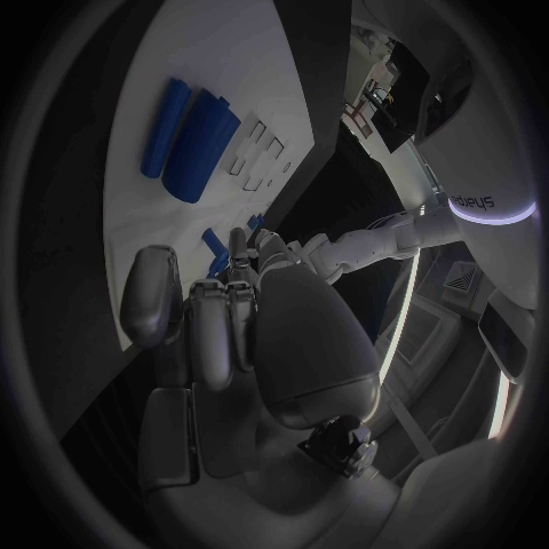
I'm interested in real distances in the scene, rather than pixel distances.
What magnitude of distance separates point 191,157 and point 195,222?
10.3 centimetres

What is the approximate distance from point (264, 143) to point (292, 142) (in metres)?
0.12

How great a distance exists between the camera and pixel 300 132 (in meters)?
0.24

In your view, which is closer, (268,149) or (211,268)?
(268,149)

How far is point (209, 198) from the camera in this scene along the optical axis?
179 millimetres

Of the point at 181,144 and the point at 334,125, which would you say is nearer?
the point at 181,144

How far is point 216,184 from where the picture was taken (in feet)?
0.57

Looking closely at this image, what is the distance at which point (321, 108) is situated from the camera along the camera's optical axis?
21.8 cm

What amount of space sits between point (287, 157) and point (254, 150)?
15.1 cm

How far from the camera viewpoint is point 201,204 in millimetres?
172

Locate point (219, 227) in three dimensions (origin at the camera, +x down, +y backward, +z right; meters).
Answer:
(-0.064, -0.252, -0.088)

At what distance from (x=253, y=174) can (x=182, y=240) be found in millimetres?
119

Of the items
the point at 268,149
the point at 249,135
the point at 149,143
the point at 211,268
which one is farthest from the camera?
the point at 211,268

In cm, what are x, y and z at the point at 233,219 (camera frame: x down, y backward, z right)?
(-8.7, -29.5, -7.3)

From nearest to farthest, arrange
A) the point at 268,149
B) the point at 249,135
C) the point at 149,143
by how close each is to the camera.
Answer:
the point at 149,143
the point at 249,135
the point at 268,149

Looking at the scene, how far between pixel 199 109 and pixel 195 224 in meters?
0.13

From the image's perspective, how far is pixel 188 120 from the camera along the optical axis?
7.9 cm

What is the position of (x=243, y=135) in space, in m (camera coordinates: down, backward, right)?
(-0.117, -0.138, -0.029)

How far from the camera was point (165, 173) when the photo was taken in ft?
0.31

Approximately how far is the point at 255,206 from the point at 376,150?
2497 mm

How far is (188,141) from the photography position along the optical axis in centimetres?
8.2

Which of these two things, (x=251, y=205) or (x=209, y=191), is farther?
(x=251, y=205)

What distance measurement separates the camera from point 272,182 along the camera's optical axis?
1.053ft
